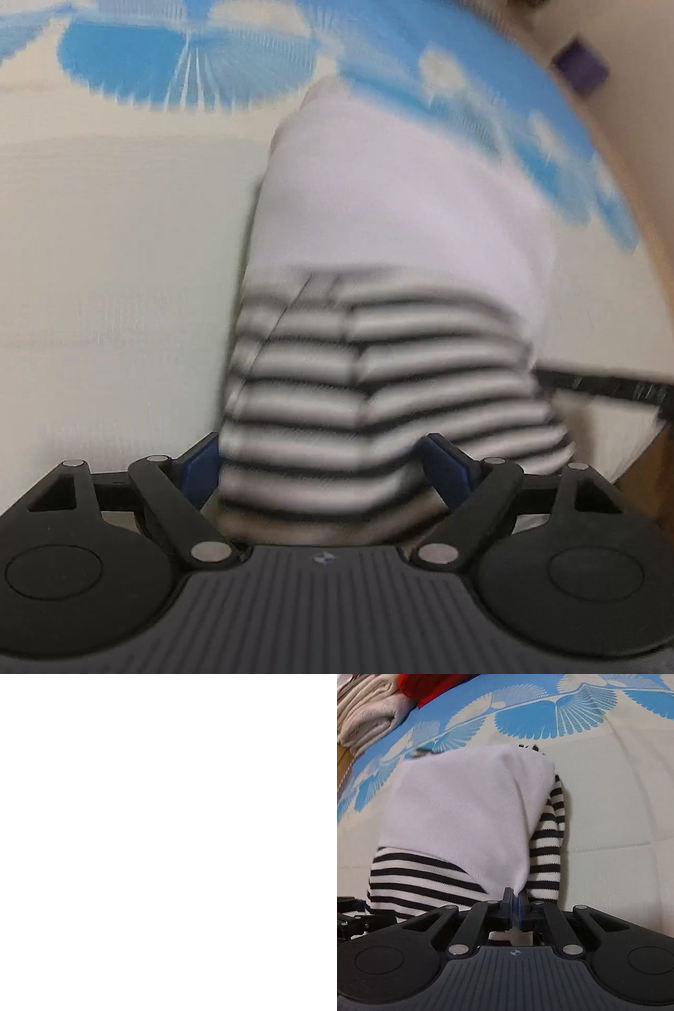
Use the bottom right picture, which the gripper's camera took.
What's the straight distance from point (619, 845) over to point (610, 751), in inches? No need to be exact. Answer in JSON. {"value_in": 6}
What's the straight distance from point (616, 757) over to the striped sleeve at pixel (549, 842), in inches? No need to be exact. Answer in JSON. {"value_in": 7}
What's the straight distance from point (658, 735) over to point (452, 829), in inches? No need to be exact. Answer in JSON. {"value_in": 13}
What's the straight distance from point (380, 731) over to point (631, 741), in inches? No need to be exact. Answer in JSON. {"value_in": 43}
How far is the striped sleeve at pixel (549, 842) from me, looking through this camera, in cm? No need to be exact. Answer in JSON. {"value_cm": 17}
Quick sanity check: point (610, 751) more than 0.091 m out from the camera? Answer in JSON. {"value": true}
